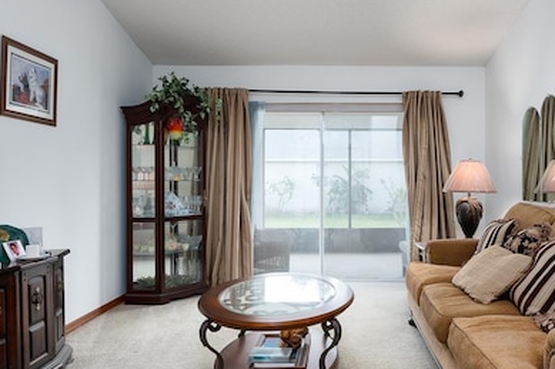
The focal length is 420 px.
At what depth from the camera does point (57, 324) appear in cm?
277

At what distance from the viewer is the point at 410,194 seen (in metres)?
4.44

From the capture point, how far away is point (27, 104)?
301cm

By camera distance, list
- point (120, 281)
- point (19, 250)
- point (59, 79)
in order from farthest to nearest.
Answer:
point (120, 281) → point (59, 79) → point (19, 250)

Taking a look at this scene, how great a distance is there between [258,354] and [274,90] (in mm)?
3099

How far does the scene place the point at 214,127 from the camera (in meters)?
4.67

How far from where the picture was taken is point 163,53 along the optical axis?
15.3 feet

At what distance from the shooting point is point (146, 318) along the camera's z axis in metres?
3.71

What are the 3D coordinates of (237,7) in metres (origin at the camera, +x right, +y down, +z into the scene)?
(-0.32, -1.53, 3.70)

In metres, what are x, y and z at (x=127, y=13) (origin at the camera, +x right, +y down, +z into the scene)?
(-1.29, -1.52, 3.94)

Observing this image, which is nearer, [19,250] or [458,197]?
[19,250]

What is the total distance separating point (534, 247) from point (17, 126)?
3.21 meters

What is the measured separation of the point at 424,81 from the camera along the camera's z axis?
4.51m

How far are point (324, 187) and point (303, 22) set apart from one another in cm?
179

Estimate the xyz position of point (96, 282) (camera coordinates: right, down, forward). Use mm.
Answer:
(-1471, 816, 3832)

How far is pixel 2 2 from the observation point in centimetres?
280

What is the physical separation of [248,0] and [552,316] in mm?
3195

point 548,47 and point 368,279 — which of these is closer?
point 548,47

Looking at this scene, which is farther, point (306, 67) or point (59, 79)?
point (306, 67)

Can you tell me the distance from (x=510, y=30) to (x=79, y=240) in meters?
4.11

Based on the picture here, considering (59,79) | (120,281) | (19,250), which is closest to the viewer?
(19,250)

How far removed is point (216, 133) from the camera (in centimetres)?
467

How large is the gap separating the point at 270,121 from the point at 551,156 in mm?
2913
